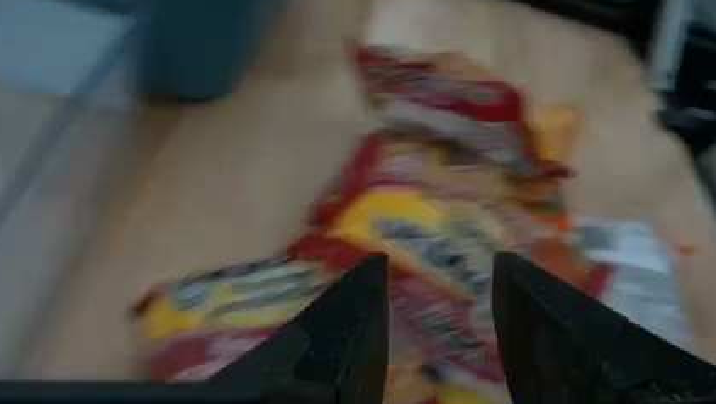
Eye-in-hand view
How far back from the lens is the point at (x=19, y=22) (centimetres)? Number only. 32.0
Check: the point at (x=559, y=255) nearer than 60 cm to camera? yes
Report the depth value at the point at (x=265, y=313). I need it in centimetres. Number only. 24.1
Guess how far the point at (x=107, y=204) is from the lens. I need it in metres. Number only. 0.319
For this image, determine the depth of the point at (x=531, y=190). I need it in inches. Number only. 14.5
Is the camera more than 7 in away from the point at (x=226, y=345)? yes
